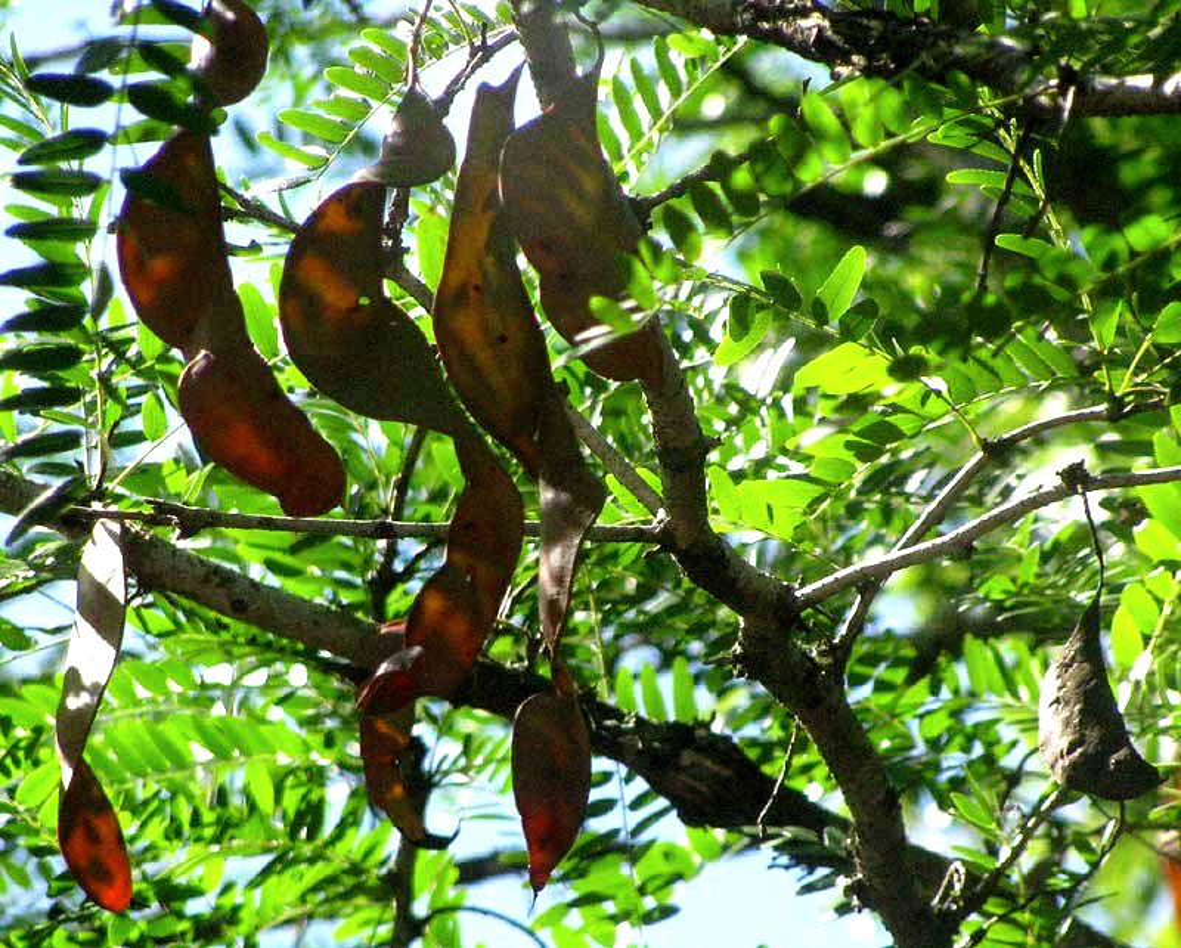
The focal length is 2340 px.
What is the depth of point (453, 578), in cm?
69.9
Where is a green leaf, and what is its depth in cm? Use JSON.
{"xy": [843, 371], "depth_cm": 78.9}
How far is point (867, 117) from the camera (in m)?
0.708
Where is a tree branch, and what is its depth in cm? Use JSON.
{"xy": [324, 523], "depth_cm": 72.0}
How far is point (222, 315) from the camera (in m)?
0.714
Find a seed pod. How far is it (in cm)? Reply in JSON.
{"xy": [1088, 722], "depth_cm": 76.3}
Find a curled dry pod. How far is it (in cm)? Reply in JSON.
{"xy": [577, 228], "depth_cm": 67.2}
